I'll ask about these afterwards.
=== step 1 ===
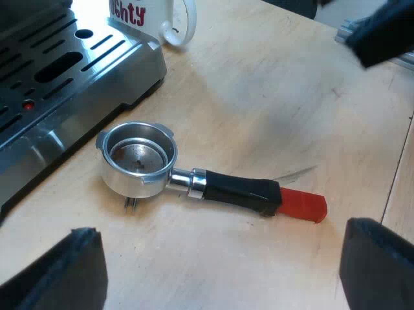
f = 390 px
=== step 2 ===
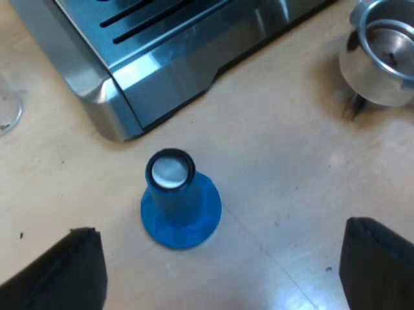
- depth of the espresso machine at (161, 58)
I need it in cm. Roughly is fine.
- roughly 24 cm
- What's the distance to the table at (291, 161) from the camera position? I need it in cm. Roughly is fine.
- roughly 27 cm
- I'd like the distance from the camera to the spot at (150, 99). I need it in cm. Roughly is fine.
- roughly 25 cm
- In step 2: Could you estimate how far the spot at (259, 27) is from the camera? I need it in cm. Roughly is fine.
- roughly 27 cm
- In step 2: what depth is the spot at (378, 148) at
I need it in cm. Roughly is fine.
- roughly 27 cm
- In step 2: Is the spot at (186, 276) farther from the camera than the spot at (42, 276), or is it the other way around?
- the spot at (186, 276)
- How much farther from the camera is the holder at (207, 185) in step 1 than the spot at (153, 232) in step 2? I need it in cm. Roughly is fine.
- 10 cm
